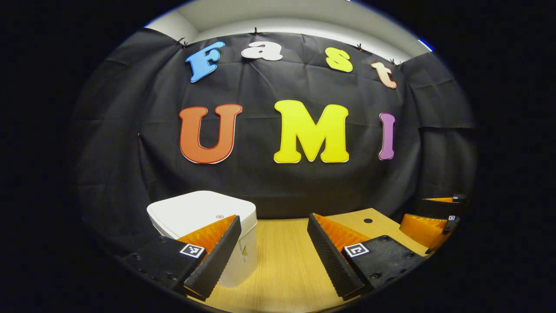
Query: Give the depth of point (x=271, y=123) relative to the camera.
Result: Approximately 55.7 centimetres
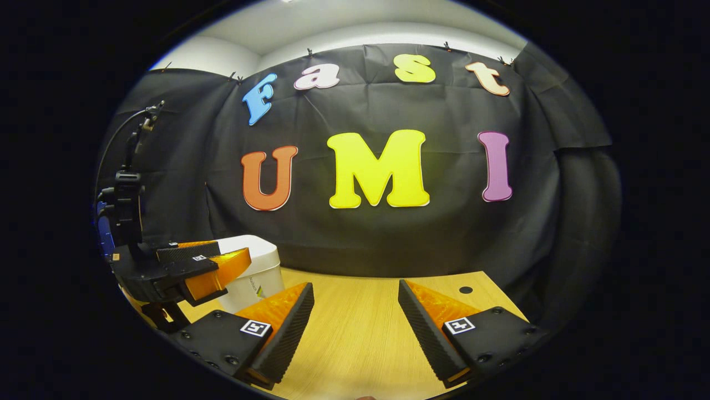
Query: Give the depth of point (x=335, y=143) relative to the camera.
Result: Approximately 65.0 centimetres
